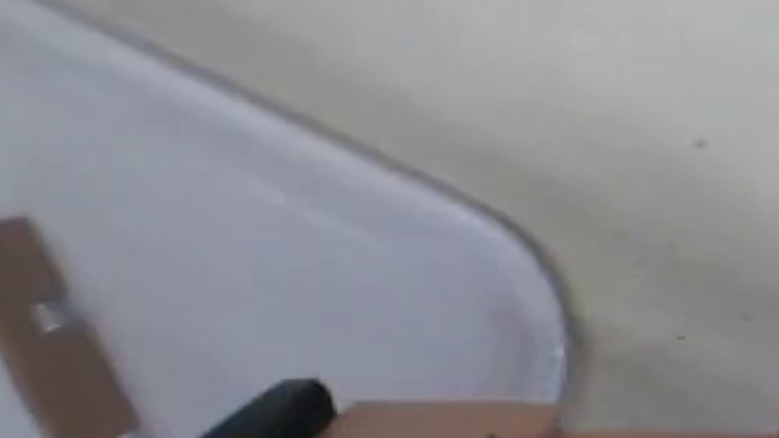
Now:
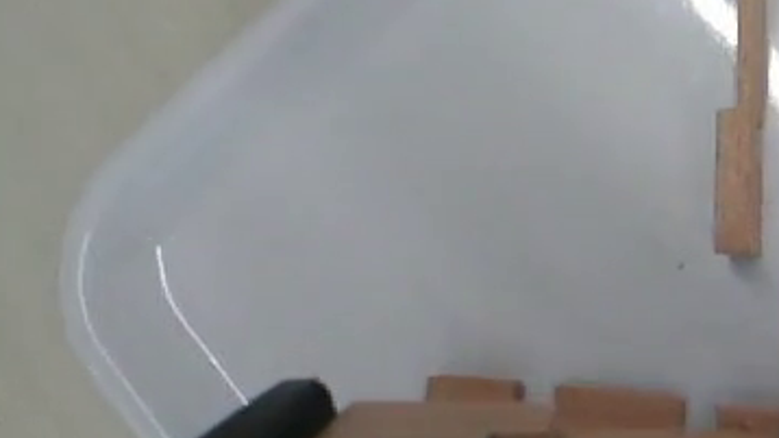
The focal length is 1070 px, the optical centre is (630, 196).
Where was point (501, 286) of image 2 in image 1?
out of view
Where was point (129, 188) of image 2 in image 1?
out of view
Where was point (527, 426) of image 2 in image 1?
moved
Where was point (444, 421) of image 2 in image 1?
moved
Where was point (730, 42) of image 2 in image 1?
out of view
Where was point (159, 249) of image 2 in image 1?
out of view
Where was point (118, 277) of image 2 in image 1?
out of view
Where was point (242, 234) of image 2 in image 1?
out of view
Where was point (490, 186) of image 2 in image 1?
out of view
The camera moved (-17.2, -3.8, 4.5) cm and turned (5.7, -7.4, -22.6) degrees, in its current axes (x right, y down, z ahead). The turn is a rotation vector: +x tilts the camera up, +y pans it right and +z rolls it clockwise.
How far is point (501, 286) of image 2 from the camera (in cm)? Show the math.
Same point in image 1: out of view, so can't triangulate
Depth by eye ~ 21.3 cm
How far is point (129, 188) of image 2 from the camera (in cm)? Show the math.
Same point in image 1: out of view, so can't triangulate
Depth by eye ~ 22.5 cm
